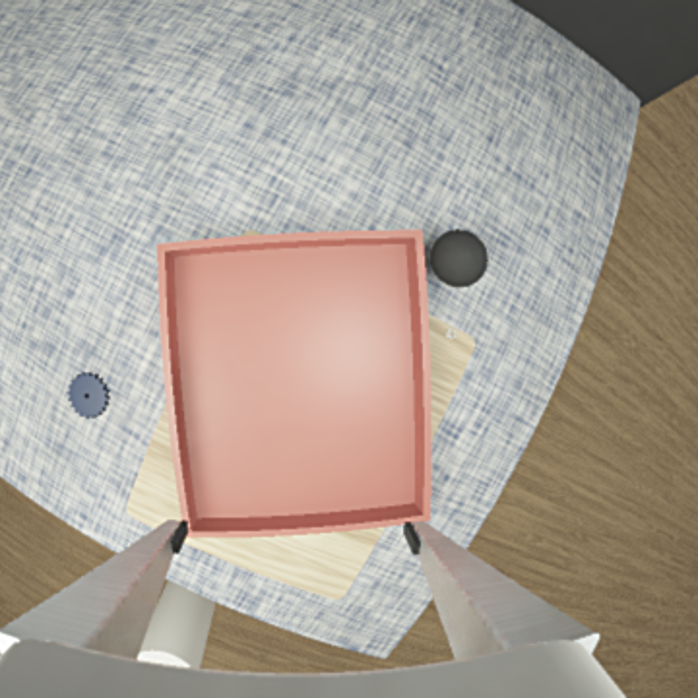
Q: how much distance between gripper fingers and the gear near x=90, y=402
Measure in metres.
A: Approximately 0.349 metres
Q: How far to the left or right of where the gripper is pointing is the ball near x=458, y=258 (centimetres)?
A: Right by 15.0 centimetres
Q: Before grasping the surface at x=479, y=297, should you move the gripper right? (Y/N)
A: Y
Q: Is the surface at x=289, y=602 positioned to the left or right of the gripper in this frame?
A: Left
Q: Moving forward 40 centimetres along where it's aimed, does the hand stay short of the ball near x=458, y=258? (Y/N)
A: N
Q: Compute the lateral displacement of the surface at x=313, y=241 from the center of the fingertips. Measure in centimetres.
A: Right by 1.6 centimetres
